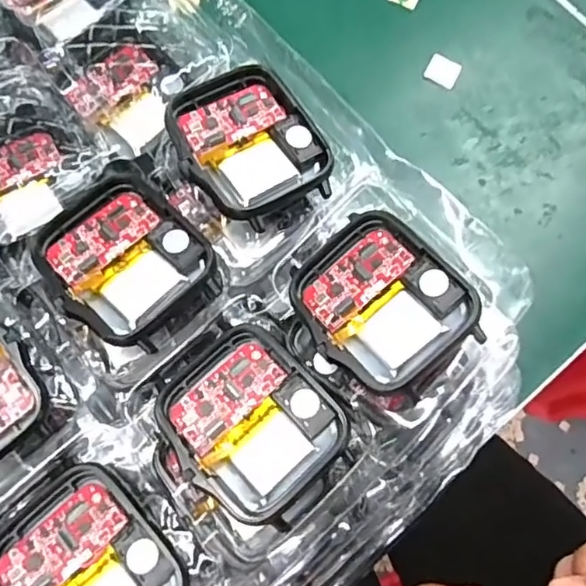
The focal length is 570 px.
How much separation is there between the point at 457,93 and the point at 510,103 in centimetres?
2.7

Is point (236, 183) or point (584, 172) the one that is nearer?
point (236, 183)

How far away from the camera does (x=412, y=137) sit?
281 millimetres

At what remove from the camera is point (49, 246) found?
156 millimetres

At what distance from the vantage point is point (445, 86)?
0.291 metres

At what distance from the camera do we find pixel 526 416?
96.6 cm

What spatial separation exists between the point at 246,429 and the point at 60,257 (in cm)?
6.8

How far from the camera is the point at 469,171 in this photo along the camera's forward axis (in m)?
0.276

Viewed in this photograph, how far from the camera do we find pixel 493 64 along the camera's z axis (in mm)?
297

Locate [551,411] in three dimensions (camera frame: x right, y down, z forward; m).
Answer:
(0.425, 0.195, 0.942)

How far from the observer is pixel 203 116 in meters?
0.165

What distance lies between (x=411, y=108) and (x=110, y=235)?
18.5cm

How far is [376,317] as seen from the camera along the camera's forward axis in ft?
0.505

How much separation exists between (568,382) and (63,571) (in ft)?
2.916

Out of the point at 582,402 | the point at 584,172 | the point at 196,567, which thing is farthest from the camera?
the point at 582,402

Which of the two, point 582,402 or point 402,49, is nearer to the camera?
point 402,49

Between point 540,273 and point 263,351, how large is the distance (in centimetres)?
16.4

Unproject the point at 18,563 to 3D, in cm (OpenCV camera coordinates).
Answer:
(-6.5, 6.4, 13.6)

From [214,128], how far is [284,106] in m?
0.022

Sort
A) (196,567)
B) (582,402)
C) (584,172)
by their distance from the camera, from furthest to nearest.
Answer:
(582,402)
(584,172)
(196,567)

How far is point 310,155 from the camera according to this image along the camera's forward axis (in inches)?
6.48

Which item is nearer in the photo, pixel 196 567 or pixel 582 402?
pixel 196 567

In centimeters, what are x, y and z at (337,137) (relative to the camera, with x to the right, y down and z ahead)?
(1.3, -4.6, 16.8)
